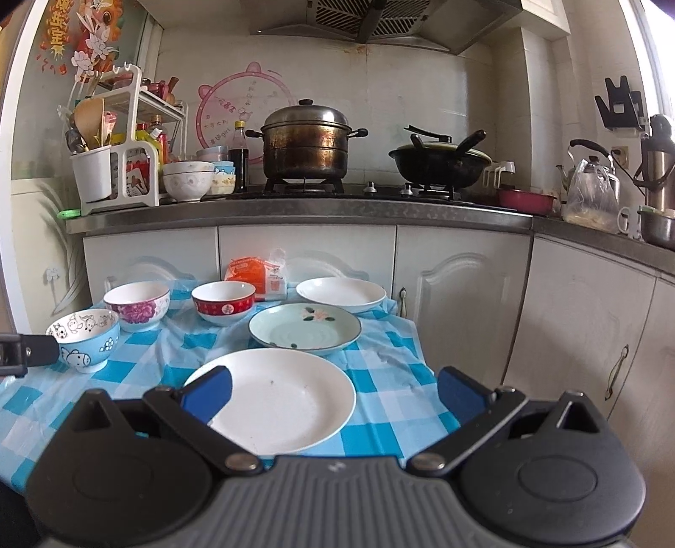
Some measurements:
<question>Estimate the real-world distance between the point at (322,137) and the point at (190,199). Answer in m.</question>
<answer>0.371 metres</answer>
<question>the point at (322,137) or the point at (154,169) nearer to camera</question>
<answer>The point at (154,169)</answer>
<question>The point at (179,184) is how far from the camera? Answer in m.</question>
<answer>0.614 metres</answer>
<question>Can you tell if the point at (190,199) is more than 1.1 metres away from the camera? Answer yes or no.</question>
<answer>No</answer>
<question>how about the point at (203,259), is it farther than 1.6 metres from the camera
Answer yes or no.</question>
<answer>No</answer>
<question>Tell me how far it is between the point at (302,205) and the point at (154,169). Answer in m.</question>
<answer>0.349 metres</answer>
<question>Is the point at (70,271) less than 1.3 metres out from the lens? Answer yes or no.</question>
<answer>Yes</answer>
